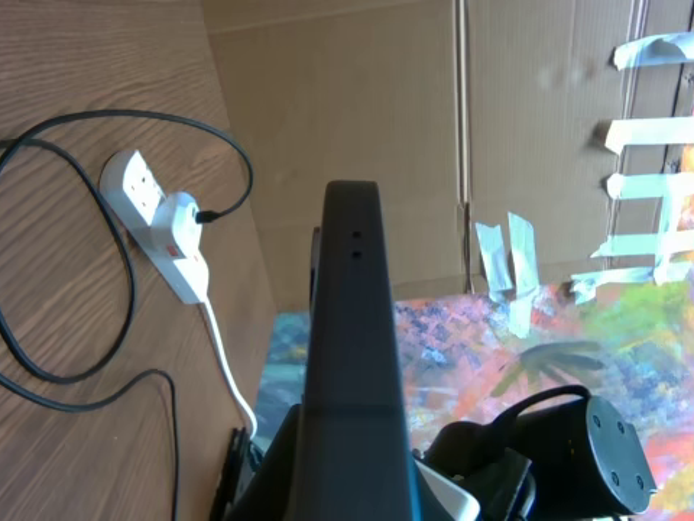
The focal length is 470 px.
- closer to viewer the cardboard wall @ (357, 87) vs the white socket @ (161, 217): white socket
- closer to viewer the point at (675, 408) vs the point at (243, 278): point at (243, 278)
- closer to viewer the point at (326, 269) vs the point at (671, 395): point at (326, 269)
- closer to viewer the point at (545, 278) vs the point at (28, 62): point at (28, 62)
